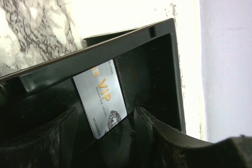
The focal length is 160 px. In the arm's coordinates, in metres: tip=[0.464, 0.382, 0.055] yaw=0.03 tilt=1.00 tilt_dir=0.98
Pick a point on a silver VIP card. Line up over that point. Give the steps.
Silver VIP card: at (101, 98)
Spot straight below the gripper: (87, 105)
Offset right in the picture ≈ 0.018 m
Offset up in the picture ≈ 0.005 m
Picture right, in the arm's axes = (cos(yaw), sin(yaw)) = (cos(0.03), sin(0.03)) = (1.000, 0.030)
Picture up, in the arm's axes = (-sin(yaw), cos(yaw)) = (-0.030, 1.000)
Move = offset right × picture right + offset up × picture up = 0.018 × (1.000, 0.030) + 0.005 × (-0.030, 1.000) = (0.018, 0.006) m
Goal = tip + move = (0.464, 0.382) + (0.018, 0.006) = (0.482, 0.388) m
Length of the move = √(0.018² + 0.006²) = 0.019 m
Lined up already (within 0.02 m)? 0.019 < 0.02, so yes
